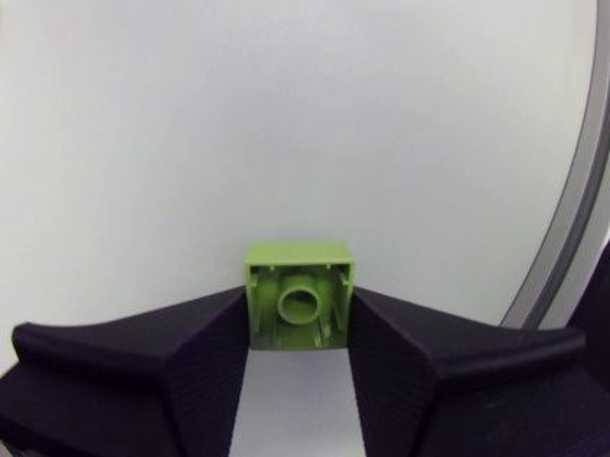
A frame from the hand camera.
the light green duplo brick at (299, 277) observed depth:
10.1 cm
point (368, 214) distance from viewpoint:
12.4 cm
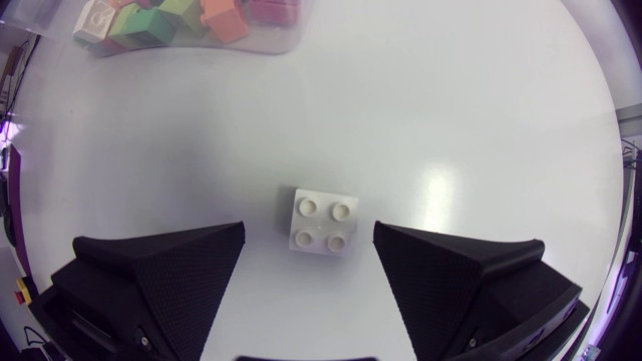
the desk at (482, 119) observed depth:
12.8 cm
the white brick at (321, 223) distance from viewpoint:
11.1 cm
